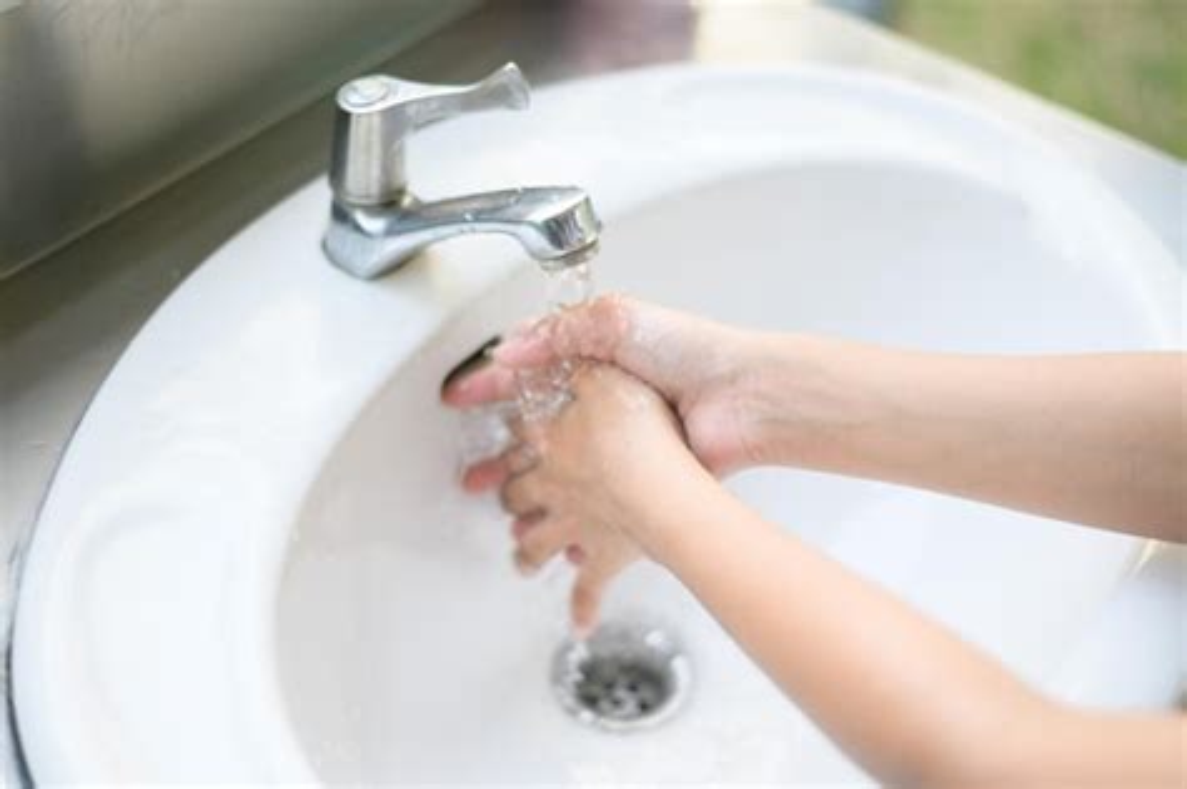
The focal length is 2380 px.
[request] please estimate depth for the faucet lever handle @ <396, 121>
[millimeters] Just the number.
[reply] 975
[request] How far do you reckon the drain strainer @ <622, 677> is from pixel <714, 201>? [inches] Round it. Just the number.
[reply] 9
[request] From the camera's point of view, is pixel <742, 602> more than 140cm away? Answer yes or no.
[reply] No
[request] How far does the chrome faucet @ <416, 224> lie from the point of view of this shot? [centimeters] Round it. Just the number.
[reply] 100
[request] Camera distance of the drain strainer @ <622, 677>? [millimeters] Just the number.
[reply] 1121
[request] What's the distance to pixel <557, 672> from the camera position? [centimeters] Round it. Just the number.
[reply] 111
